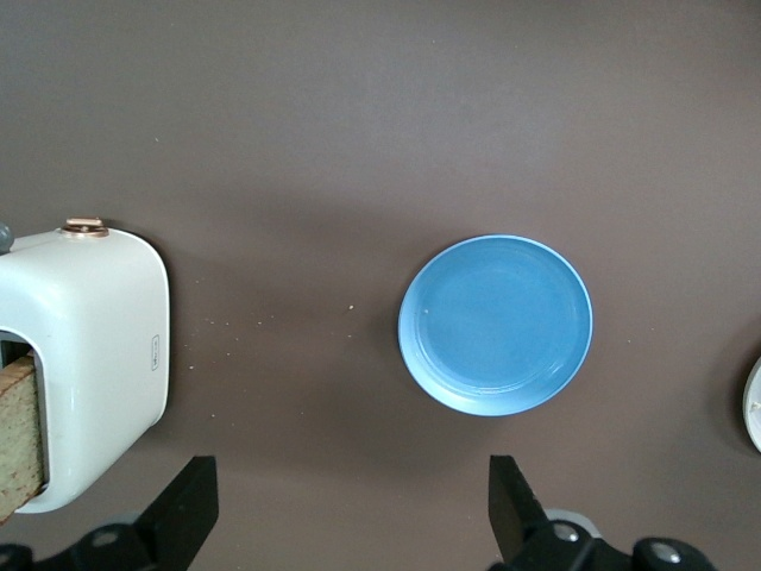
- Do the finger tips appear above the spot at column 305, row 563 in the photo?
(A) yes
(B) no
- (A)
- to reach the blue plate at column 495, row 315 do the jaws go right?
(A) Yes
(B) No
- (A)
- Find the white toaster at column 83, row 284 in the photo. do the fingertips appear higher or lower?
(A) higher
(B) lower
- (B)
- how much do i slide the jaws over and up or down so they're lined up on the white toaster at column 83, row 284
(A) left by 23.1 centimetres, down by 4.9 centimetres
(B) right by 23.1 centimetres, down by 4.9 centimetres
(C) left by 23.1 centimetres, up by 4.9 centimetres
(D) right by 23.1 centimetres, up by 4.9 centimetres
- (C)
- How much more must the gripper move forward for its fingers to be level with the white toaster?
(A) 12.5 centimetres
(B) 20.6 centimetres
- (B)
